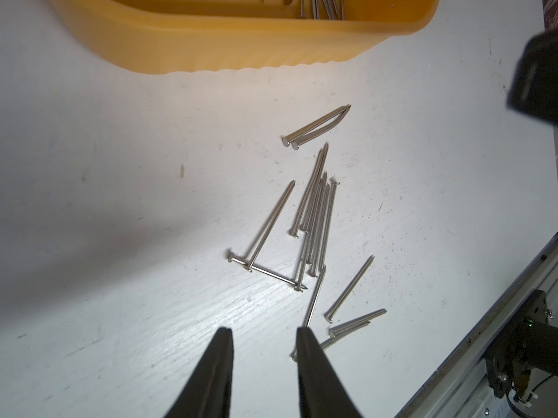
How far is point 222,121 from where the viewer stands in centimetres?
15.9

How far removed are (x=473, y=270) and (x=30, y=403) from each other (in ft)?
1.474

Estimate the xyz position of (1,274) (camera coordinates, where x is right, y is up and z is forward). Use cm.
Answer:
(-13.5, -3.0, 10.8)

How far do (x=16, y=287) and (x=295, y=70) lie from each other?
215mm

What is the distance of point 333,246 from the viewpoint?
21.1cm

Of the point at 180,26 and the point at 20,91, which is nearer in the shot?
the point at 180,26

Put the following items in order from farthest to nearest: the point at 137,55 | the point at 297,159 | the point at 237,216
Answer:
the point at 297,159
the point at 237,216
the point at 137,55

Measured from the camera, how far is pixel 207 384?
0.066m

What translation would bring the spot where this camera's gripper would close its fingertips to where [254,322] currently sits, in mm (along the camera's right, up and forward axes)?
(-14, -30, 79)

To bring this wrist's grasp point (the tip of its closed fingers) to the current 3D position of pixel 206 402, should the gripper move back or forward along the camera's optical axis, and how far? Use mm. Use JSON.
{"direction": "back", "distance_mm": 35}

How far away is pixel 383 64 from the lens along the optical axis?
237 millimetres

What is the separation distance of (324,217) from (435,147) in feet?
0.601

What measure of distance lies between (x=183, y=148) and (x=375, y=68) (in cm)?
19.9

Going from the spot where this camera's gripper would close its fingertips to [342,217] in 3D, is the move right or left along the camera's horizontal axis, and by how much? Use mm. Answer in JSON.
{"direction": "right", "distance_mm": 61}

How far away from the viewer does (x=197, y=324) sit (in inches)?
6.08

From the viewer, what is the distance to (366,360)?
9.25 inches

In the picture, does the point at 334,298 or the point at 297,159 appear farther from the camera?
the point at 334,298

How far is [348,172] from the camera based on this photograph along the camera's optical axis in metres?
0.217

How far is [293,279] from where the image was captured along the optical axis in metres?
0.191

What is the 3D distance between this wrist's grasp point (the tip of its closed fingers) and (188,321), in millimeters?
81

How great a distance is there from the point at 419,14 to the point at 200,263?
0.712 feet

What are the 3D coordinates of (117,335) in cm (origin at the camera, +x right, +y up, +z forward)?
(-9.4, -6.9, 13.2)

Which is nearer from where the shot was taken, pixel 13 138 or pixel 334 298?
pixel 13 138

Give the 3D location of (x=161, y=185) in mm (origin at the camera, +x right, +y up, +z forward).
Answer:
(-73, 13, 141)

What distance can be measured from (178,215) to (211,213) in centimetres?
2.1

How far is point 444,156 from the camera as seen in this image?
293 millimetres

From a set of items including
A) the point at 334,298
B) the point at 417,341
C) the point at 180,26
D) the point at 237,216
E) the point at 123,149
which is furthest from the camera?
the point at 417,341
